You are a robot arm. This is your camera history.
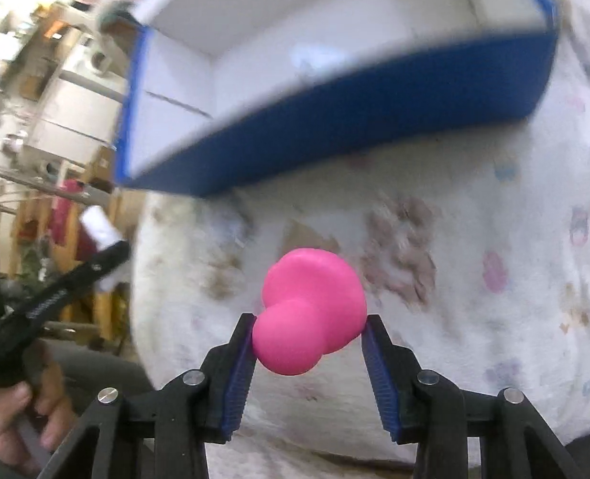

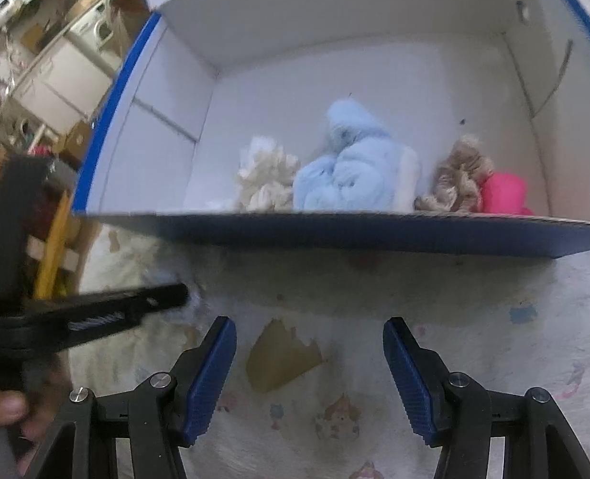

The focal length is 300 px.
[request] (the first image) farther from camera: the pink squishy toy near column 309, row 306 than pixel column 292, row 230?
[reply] No.
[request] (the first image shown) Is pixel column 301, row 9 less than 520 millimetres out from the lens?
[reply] Yes.
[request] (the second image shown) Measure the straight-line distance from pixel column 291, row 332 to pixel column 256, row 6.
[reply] 290 millimetres.
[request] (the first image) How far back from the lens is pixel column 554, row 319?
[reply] 119 millimetres.
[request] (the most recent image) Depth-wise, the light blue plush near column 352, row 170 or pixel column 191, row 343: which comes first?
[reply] The light blue plush near column 352, row 170.
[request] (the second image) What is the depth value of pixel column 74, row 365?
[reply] 252 millimetres.
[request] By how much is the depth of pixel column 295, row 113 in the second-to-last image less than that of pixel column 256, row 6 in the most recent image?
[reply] 66 millimetres.
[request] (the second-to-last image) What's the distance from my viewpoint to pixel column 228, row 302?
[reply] 270 millimetres.
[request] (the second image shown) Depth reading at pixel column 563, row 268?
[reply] 135 millimetres.
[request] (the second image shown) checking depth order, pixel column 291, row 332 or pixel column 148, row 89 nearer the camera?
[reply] Pixel column 291, row 332.
